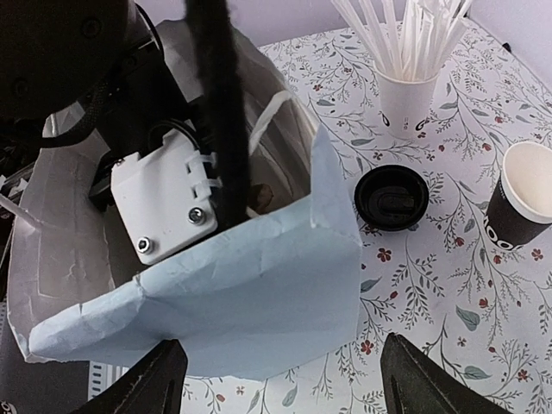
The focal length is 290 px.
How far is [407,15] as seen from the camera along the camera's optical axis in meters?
0.303

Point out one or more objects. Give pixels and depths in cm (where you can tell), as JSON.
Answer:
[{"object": "white cup", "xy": [405, 99], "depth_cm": 32.2}, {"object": "black paper cup", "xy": [523, 203]}]

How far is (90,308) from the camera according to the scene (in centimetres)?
7.2

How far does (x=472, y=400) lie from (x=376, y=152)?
0.376 meters

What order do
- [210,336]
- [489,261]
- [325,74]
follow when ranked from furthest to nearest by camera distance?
[325,74] > [489,261] > [210,336]

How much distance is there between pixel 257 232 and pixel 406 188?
0.315 metres

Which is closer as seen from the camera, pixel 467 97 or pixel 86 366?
pixel 86 366

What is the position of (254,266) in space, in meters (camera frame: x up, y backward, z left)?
(-0.017, -0.079, 0.006)

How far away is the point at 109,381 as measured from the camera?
30.5cm

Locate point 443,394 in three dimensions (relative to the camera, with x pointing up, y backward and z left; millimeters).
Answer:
(-47, -54, -41)

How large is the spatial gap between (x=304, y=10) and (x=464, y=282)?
680mm

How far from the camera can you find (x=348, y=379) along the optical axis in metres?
0.254

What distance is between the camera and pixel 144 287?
0.237 feet

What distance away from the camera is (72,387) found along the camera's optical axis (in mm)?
307

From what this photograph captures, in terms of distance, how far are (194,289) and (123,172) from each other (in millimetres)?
90

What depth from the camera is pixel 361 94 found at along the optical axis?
464mm

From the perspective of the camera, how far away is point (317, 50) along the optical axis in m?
0.577

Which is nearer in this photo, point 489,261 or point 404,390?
point 404,390
